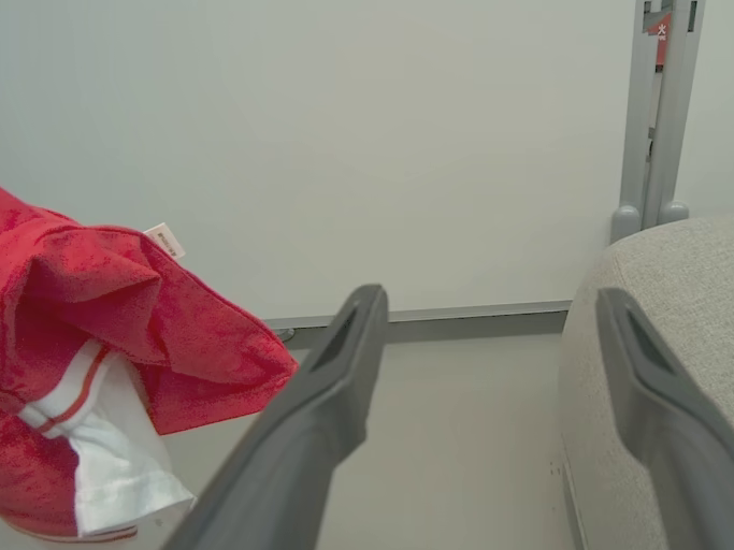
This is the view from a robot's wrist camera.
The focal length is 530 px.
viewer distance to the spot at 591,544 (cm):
39.6
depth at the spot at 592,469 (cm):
38.0
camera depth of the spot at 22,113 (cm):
75.8
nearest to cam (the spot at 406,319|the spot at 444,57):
spot at 444,57
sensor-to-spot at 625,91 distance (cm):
61.8
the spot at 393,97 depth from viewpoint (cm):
67.1
